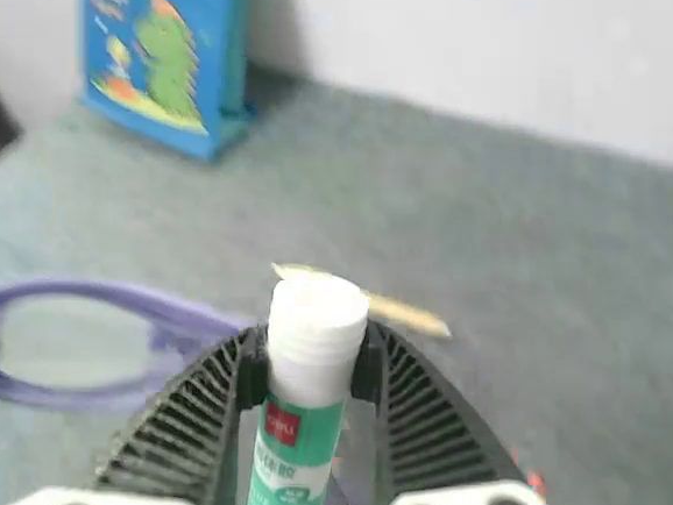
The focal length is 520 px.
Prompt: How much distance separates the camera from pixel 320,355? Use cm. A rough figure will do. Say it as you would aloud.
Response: eleven centimetres

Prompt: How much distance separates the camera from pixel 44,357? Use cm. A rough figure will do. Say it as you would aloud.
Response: forty-one centimetres

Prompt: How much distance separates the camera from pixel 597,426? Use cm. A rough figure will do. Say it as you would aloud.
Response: thirty-one centimetres

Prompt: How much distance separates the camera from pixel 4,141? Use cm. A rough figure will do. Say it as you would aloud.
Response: one hundred twenty-two centimetres

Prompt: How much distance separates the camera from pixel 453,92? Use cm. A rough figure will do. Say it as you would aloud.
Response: forty-eight centimetres

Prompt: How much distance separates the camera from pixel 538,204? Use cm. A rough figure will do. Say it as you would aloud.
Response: forty-two centimetres

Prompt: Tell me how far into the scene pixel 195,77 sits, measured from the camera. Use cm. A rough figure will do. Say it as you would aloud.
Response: forty-nine centimetres

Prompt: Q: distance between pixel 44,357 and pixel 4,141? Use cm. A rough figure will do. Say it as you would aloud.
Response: one hundred four centimetres

